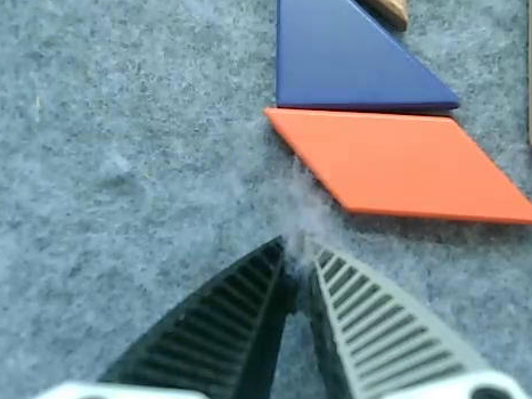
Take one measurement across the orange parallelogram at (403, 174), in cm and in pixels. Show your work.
True size ~ 2.5 cm
Edges: (401, 216), (408, 115)
Apparent size = sqrt((408 - 401)**2 + (216 - 115)**2) = 101 px
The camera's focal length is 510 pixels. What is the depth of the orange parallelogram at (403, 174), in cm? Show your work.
Depth = focal length * true size / apparent size = 510 * 2.5 / 101 = 12.6 cm
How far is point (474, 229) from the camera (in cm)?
13.2
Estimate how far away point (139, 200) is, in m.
0.137
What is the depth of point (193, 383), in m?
0.082
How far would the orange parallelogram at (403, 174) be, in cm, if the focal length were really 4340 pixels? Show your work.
Depth = focal length * true size / apparent size = 4340 * 2.5 / 101 = 107.4 cm
